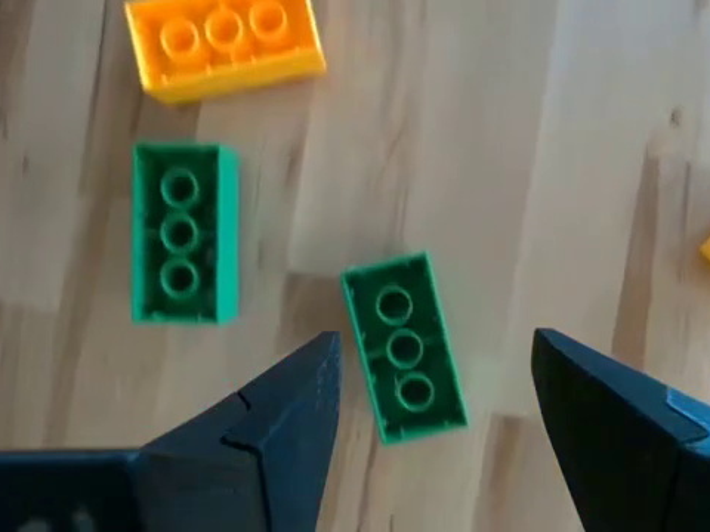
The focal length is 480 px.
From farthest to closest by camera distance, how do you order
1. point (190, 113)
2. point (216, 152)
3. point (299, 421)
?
point (190, 113) > point (216, 152) > point (299, 421)

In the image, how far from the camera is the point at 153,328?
0.653 feet

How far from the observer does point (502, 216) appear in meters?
0.187

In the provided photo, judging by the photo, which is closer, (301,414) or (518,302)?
(301,414)

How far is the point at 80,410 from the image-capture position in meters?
0.202

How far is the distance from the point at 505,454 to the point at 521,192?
106mm

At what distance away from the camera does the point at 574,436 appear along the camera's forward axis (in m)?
0.082

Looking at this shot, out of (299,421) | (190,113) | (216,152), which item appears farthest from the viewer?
(190,113)

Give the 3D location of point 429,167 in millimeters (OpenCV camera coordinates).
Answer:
(30, -39, 189)

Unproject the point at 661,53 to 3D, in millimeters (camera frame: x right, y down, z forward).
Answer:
(122, -85, 180)

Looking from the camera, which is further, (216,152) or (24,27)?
(24,27)

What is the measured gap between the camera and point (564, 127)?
0.184 m

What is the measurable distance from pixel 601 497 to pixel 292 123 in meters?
0.165

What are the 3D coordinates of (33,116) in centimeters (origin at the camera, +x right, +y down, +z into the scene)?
(-12.8, -6.0, 20.1)

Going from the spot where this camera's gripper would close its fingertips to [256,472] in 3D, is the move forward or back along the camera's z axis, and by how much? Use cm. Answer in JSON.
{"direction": "back", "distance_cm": 4.8}

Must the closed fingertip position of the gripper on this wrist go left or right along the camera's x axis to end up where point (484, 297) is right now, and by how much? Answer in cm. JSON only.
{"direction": "right", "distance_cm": 3.2}

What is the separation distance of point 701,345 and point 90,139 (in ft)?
0.849

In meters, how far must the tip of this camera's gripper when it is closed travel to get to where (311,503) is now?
0.043

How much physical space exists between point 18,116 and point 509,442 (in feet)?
0.776

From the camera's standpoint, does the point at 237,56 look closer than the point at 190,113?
Yes

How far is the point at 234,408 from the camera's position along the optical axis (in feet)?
0.234

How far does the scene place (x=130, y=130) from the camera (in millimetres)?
198

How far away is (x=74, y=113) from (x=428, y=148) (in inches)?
5.58

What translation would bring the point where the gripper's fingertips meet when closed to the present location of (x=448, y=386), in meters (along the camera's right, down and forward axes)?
(0.014, 0.024, 0.060)

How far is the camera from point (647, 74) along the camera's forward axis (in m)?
0.181

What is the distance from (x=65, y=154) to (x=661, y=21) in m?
0.244

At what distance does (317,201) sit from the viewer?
0.633ft
